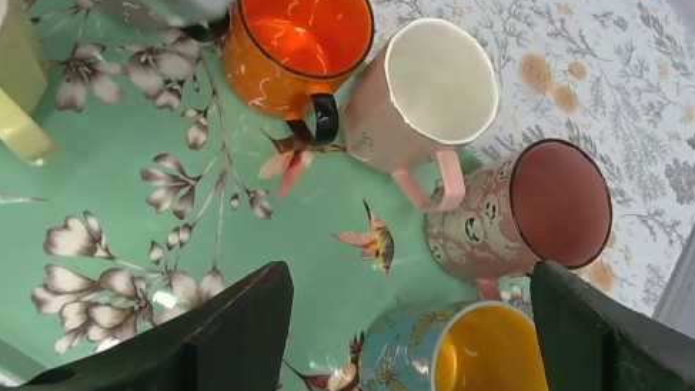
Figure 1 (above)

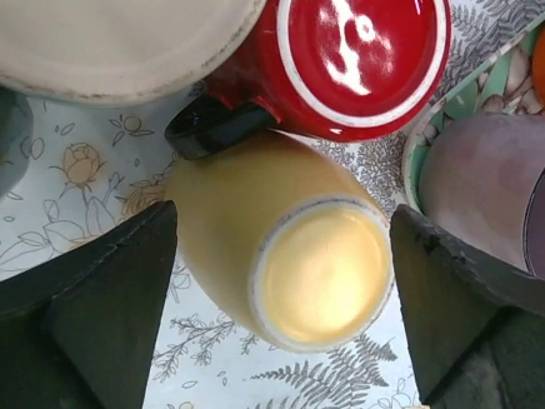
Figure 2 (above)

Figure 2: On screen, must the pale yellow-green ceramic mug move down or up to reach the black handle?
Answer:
up
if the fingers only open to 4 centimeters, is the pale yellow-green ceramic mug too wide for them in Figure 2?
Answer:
yep
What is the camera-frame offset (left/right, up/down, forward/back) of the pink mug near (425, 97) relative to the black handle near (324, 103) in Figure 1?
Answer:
right 6.4 centimeters, then up 1.2 centimeters, then forward 4.7 centimeters
